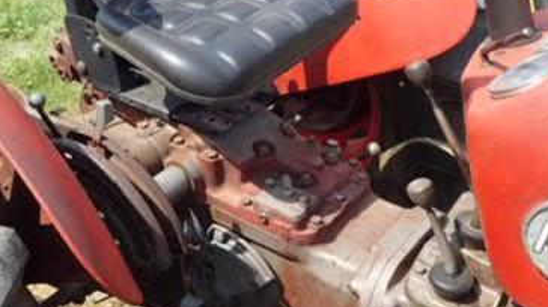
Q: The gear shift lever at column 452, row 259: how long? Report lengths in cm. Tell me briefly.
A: Maybe 16cm.
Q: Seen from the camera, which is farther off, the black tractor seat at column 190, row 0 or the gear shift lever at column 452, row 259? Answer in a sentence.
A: The black tractor seat is farther.
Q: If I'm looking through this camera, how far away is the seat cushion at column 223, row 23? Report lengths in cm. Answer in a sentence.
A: The seat cushion at column 223, row 23 sits about 193cm away.
